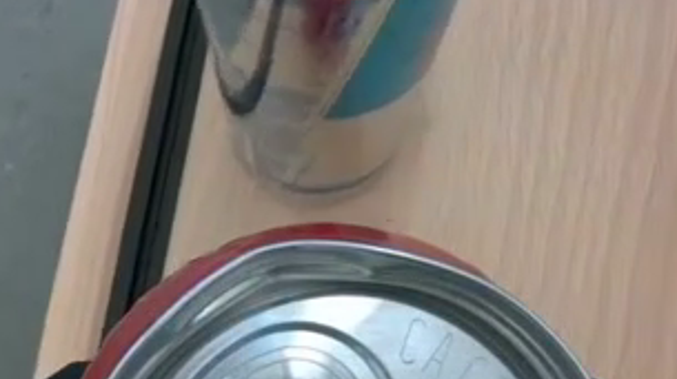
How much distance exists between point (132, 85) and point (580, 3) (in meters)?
0.148

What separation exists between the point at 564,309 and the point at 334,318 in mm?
152

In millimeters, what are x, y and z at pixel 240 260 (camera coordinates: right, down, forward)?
(-11, 8, 78)

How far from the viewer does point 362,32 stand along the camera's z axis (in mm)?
135

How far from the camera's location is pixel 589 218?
22.2cm

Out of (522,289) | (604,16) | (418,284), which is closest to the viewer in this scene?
(418,284)

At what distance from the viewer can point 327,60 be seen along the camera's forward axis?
14.3 centimetres

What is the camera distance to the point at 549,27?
0.786 ft

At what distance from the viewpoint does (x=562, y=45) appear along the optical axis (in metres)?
0.238

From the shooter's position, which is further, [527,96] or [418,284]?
[527,96]

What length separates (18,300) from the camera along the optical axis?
1.003 metres

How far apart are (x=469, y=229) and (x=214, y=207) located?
7.7cm

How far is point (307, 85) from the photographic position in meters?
0.153

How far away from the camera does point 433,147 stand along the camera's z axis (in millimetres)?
226

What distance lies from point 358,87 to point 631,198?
0.110 m

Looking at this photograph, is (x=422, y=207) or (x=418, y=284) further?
(x=422, y=207)

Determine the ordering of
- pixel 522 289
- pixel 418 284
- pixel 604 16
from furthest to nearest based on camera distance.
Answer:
pixel 604 16, pixel 522 289, pixel 418 284

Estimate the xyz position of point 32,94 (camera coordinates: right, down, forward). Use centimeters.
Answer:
(-47.9, -15.0, 109.5)

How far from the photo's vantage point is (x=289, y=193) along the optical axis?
0.220 m

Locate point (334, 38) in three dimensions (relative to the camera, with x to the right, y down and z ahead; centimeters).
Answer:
(-0.1, -2.7, 13.4)

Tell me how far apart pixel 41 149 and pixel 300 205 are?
96.3cm

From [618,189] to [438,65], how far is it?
0.065 metres
